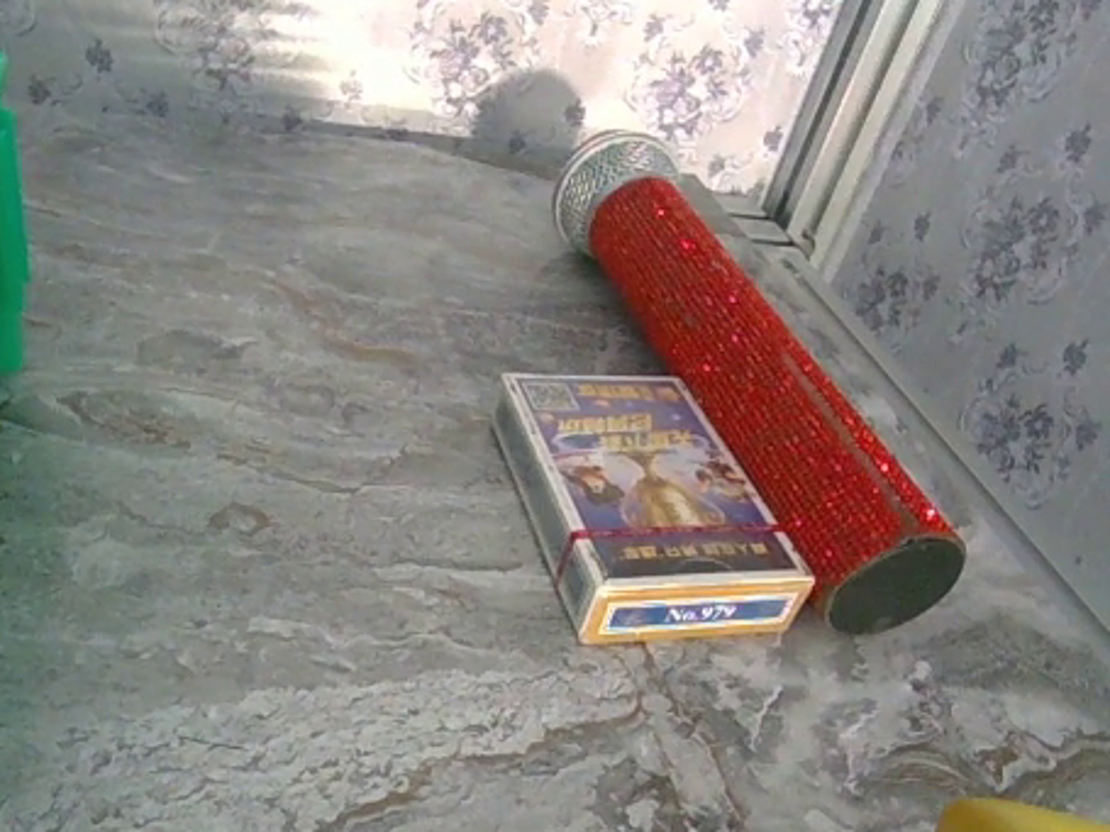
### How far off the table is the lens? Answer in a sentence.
The camera is at 17.1 centimetres.

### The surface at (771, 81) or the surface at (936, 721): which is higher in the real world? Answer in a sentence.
It's the surface at (771, 81).

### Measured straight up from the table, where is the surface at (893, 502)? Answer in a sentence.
It's 3.8 centimetres up.

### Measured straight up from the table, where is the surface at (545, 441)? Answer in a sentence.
It's 1.8 centimetres up.

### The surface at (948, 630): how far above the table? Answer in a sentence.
Its height is 0.0 centimetres.

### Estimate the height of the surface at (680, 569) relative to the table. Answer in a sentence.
Its height is 1.8 centimetres.

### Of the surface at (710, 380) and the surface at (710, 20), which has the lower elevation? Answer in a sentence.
The surface at (710, 380) is lower.

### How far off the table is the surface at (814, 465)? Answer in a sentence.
Its height is 3.3 centimetres.

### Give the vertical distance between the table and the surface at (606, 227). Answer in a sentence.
It's 2.9 centimetres up.

